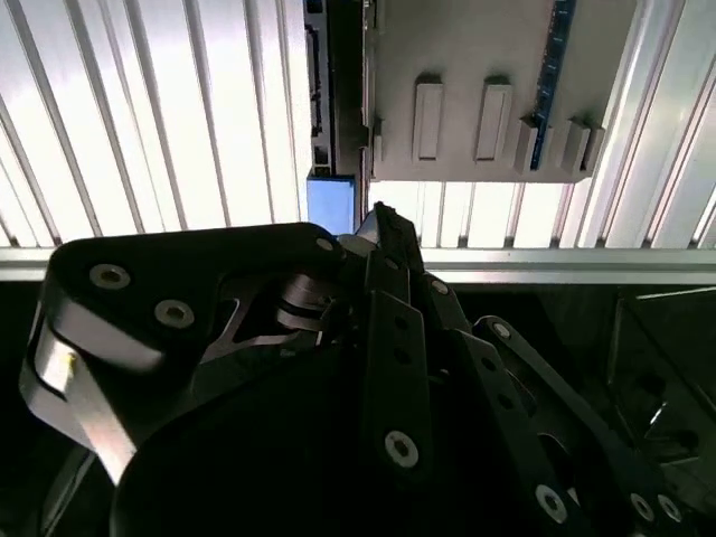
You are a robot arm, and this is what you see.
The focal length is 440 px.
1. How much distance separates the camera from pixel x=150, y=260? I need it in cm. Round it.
8 centimetres
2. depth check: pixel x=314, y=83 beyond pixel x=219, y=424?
yes
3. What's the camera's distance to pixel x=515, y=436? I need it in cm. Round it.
8 centimetres
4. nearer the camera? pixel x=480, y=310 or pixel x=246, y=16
pixel x=246, y=16
